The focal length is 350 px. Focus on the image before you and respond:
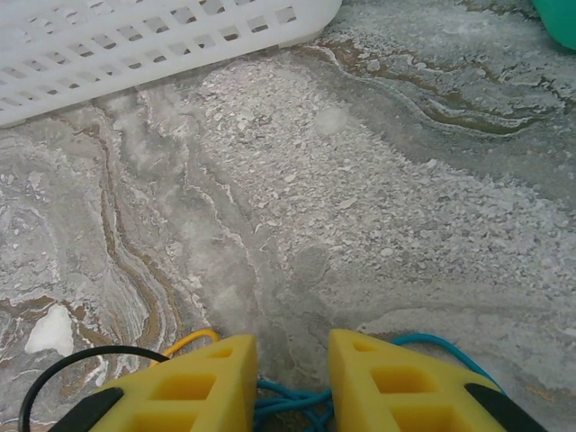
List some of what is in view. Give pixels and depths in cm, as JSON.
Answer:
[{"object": "tabletop", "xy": [378, 180], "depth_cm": 11.5}]

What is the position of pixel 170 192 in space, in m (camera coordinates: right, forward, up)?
(-0.046, 0.136, 0.009)

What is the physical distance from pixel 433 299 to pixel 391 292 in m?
0.011

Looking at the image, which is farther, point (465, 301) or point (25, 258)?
point (25, 258)

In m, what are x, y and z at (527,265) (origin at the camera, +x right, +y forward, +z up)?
(0.064, 0.094, -0.013)

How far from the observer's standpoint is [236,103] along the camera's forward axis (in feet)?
0.477

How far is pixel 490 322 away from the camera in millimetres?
91

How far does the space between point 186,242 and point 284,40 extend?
85 mm

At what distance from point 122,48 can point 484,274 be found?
14.1cm

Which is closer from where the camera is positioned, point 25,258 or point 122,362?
point 122,362

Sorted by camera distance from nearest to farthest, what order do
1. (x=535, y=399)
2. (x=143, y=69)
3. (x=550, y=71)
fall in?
(x=535, y=399), (x=550, y=71), (x=143, y=69)

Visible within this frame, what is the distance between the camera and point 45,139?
17.0cm

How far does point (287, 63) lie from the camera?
0.147 metres

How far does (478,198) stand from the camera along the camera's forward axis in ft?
0.342

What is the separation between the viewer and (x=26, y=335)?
0.128 metres

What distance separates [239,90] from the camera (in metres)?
0.148

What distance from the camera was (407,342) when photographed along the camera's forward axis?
3.70 inches

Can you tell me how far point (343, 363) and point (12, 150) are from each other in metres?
0.191
